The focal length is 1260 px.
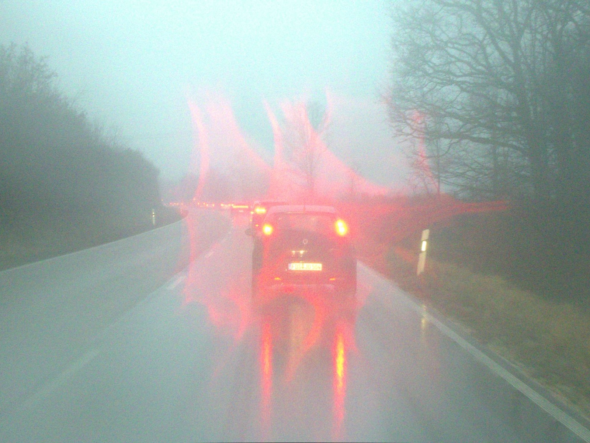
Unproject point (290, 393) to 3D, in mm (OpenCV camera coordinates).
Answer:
(-74, 2557, 18932)

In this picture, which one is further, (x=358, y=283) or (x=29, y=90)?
(x=29, y=90)

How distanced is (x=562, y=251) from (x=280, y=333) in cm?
2941

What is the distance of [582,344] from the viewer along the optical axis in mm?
13851

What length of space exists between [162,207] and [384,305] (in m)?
56.4

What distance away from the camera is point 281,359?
18865 mm

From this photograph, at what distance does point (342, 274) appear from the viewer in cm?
1896

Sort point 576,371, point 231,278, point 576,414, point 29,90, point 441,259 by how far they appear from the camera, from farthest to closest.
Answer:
1. point 29,90
2. point 441,259
3. point 231,278
4. point 576,371
5. point 576,414

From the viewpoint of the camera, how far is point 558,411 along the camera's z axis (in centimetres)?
973

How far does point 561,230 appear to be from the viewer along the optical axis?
154 feet

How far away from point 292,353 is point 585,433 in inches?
405

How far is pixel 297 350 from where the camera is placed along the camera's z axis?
18.9 meters

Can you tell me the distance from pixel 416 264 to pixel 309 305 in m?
6.14

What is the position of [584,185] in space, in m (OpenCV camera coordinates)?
(10.23, -1.27, 44.63)

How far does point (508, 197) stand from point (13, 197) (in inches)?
710

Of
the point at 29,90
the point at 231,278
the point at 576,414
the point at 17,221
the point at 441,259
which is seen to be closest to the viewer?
the point at 576,414

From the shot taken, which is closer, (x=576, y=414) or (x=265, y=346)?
(x=576, y=414)

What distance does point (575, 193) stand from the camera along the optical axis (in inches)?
1778

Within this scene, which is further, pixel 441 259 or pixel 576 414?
pixel 441 259

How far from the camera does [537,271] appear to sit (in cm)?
4510

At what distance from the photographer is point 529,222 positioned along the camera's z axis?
46.4 metres

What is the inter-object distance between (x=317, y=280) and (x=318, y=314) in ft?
1.67

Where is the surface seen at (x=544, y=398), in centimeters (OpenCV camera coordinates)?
(199, 140, 1009)
